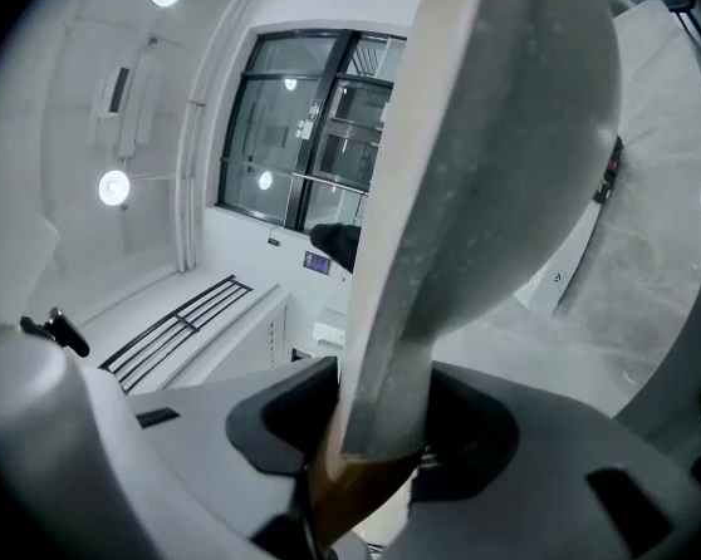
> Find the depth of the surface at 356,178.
The surface at 356,178 sits about 8.7 feet away.
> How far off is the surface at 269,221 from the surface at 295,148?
Around 4.4 feet, point to point.
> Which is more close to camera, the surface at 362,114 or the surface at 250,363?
It's the surface at 362,114.
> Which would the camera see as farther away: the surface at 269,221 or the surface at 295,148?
The surface at 269,221 is further.
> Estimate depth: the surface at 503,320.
Looks like 1.2 feet.
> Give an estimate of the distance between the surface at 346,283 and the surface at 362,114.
Around 8.5 feet, point to point.
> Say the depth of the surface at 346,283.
Somewhere near 10.0 feet.
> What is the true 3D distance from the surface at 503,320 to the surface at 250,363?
Somewhere around 13.1 feet.
